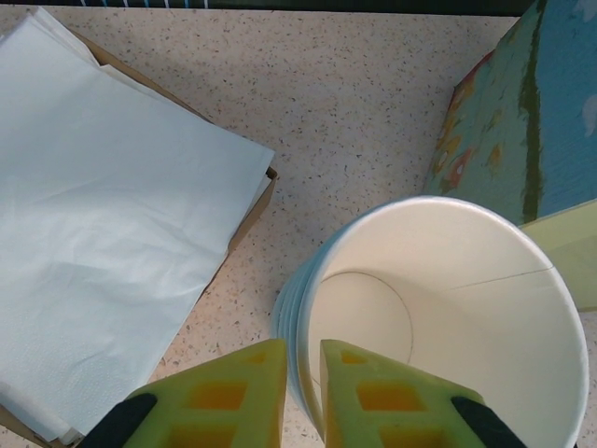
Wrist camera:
1. How far off is the spot at x=328, y=88 from whoever took this picture? Measure in centimeters. Reply in plain English.
35.1 centimeters, roughly.
2. So how far is the spot at x=422, y=340 from the pale green paper bag located at x=522, y=122? Measure in centimeters. Reply in plain English.
Roughly 14.6 centimeters in a straight line.
3. Distance from camera to the pale green paper bag located at x=522, y=122: does it exceed 43 centimeters?
no
4. distance from the spot at x=588, y=189 to the spot at x=18, y=362? Measure in centimeters. Reply in plain English.
I'd say 30.4 centimeters.
5. How far back from the lens is the spot at x=18, y=362? Measure in centimeters. Reply in plain English.
Looks like 20.7 centimeters.
6. Does the spot at x=422, y=340 lie farther from the camera than the spot at x=509, y=95?
no
7. What's the depth to the spot at x=119, y=355? Measure in centimeters. Reply in plain English.
That's 21.0 centimeters.
8. quick q: the spot at x=267, y=202 farther from cam than the spot at x=588, y=189?
yes
